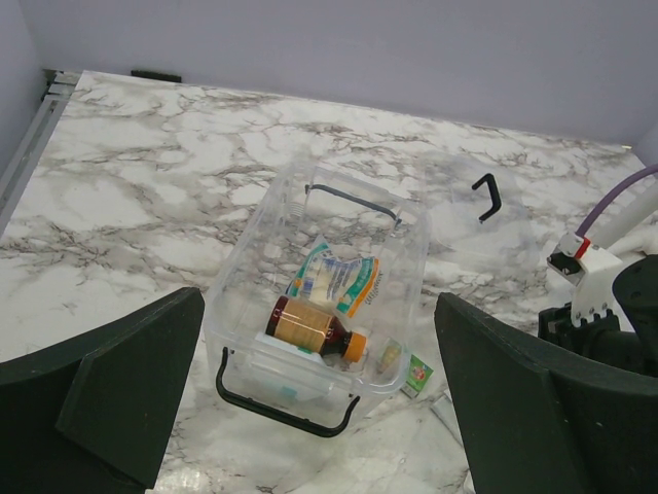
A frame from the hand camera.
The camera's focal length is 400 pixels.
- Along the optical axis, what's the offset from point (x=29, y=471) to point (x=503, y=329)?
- 3.5 cm
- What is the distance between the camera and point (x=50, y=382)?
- 7.0 cm
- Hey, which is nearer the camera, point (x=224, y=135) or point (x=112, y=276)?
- point (x=112, y=276)
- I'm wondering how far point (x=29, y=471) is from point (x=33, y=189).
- 51.9 cm
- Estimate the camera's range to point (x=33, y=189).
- 47.4 cm
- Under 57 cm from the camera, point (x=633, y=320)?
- yes
